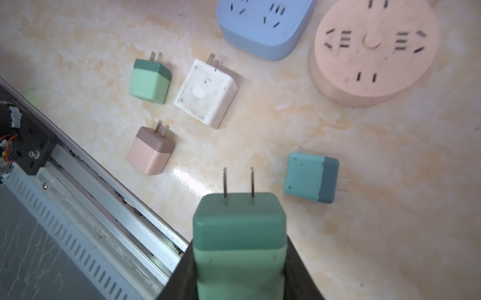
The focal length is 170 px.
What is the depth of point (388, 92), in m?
0.15
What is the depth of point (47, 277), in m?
0.25
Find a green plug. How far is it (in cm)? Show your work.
Pixel: (151, 75)
Endpoints: (145, 100), (155, 61)
Span in the image = √((155 − 145)² + (100 − 61)²) = 40 px
True span ≈ 4.7 cm
Depth = focal length × true span / span in the image = 170 × 4.7 / 40 = 20.0 cm
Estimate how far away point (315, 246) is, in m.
0.18
